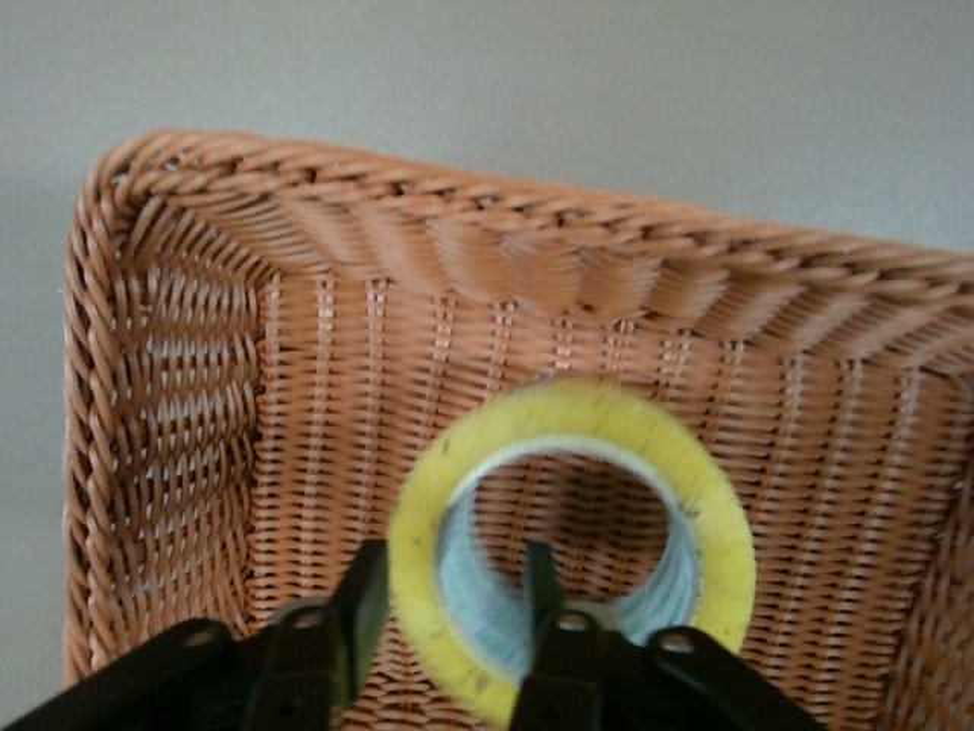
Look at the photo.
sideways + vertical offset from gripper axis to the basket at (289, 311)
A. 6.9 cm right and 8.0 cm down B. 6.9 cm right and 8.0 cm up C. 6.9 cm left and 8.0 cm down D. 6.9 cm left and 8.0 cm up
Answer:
D. 6.9 cm left and 8.0 cm up
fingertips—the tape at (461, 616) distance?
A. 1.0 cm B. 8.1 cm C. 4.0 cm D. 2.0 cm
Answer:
D. 2.0 cm
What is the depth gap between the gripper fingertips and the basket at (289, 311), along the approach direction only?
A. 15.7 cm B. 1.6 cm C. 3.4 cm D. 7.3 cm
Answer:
D. 7.3 cm
